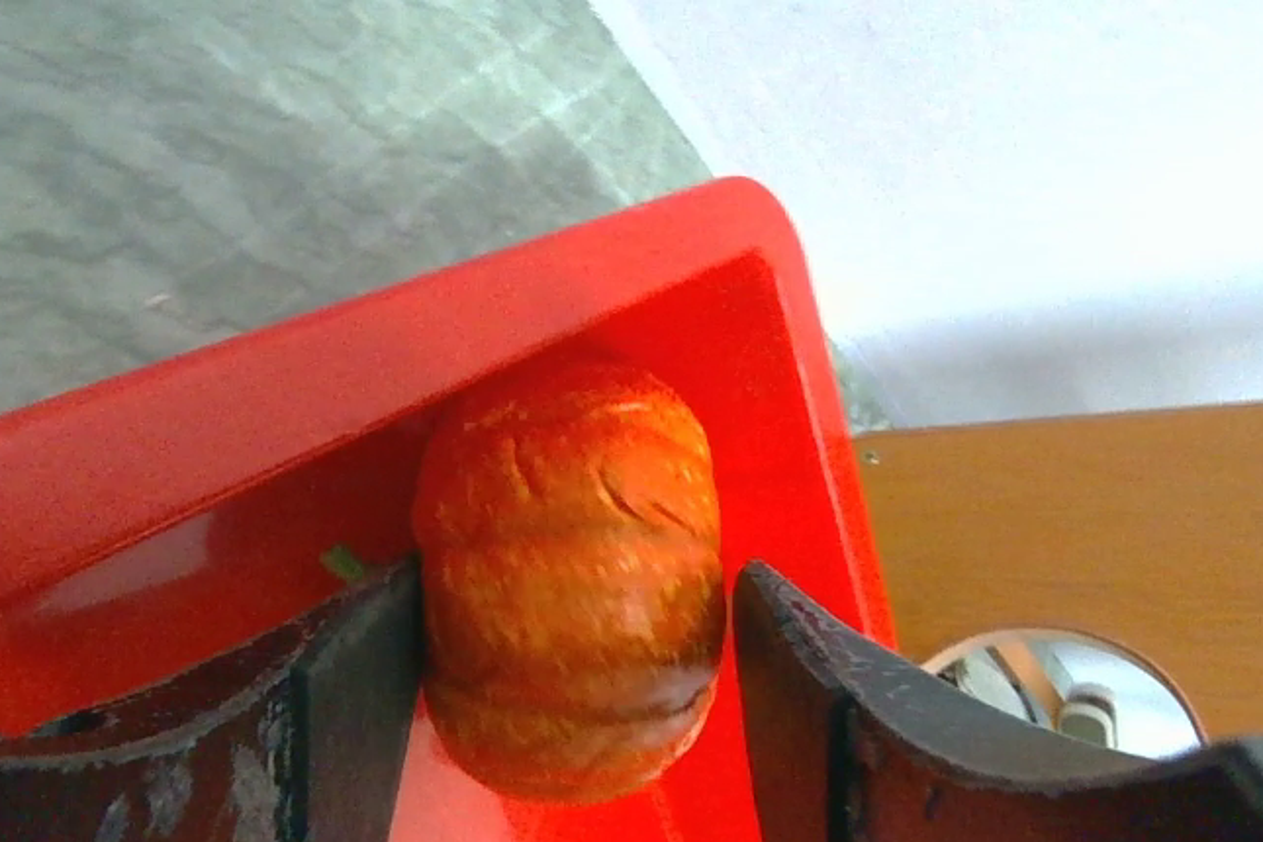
The estimate for the length of the orange pumpkin-like food near (x=562, y=514) is 7.0 cm.
The photo places the red tray near (x=61, y=549) at a depth of 6.6 cm.
For the orange pumpkin-like food near (x=562, y=514), the width is 4.6 cm.
